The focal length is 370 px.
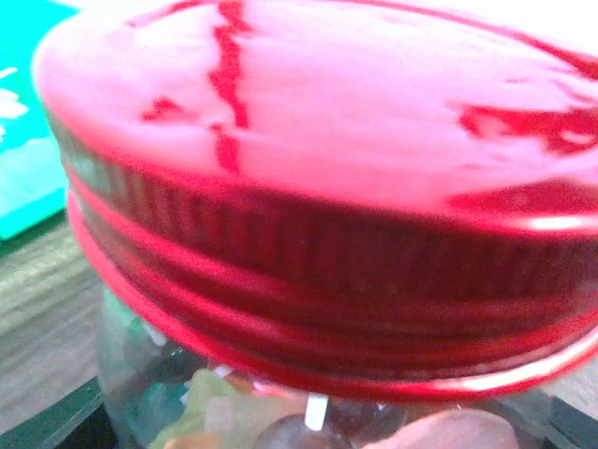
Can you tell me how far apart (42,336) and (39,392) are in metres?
0.023

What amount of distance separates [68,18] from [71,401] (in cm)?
24.5

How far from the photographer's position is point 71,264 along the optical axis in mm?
168

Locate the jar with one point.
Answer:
(168, 402)

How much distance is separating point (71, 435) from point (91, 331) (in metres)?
0.107

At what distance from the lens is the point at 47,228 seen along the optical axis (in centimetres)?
18.1

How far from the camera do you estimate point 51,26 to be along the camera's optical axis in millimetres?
224

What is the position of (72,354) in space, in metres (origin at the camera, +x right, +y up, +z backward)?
(-0.087, -0.048, -0.137)

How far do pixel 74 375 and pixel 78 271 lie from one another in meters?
0.052

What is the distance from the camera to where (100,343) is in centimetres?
14.5

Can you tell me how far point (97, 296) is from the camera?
15.8cm

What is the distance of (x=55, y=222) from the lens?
18.5 cm

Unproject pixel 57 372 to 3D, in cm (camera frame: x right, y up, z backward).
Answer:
(-8.9, -5.2, -13.1)

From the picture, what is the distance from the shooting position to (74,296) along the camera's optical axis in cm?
15.6

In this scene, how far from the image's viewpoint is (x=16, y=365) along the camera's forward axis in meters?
0.130
